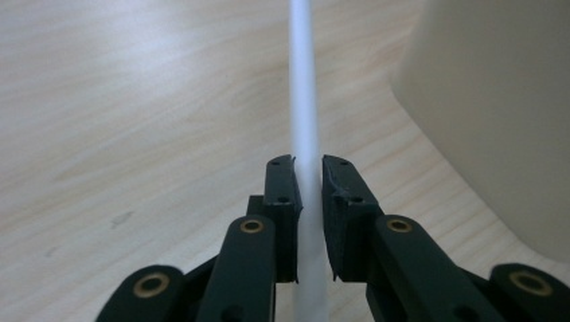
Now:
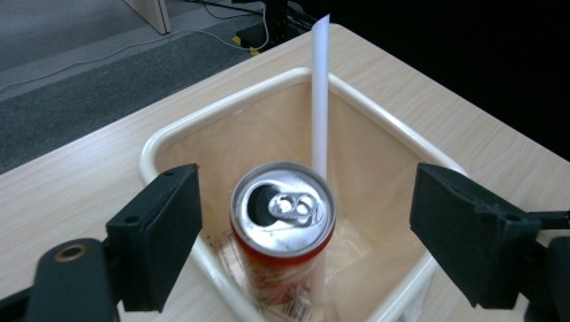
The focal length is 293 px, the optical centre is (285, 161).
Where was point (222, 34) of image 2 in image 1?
out of view
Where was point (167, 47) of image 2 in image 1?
out of view
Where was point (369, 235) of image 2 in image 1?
out of view
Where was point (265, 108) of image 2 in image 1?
out of view
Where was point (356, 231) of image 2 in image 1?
out of view
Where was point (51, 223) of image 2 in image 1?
[185, 24]
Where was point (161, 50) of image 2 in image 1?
out of view
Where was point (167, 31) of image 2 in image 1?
out of view
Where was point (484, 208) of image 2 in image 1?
on the gripper
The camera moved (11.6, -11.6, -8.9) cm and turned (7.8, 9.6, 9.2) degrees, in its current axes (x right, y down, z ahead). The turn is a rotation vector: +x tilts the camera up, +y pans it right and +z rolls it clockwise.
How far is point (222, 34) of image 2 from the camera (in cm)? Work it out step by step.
Same point in image 1: out of view, so can't triangulate
Depth ≈ 159.2 cm
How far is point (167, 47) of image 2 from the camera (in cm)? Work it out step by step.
Same point in image 1: out of view, so can't triangulate
Depth ≈ 148.3 cm
